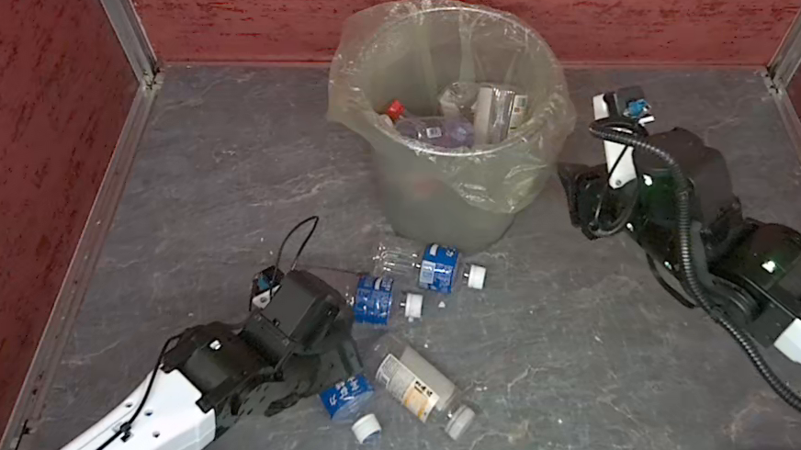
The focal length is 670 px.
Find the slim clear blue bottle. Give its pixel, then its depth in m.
(457, 132), 0.958 m
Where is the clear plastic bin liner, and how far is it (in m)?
(400, 48), 0.939 m
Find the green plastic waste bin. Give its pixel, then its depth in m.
(419, 84), 1.004 m
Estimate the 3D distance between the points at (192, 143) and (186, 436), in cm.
68.7
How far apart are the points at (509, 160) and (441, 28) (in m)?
0.244
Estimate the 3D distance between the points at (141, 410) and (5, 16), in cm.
62.0
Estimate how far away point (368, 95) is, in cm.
81.4
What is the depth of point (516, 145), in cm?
76.8
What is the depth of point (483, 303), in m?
0.949
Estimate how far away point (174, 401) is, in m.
0.526
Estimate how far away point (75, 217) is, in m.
1.051
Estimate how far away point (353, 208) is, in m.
1.053
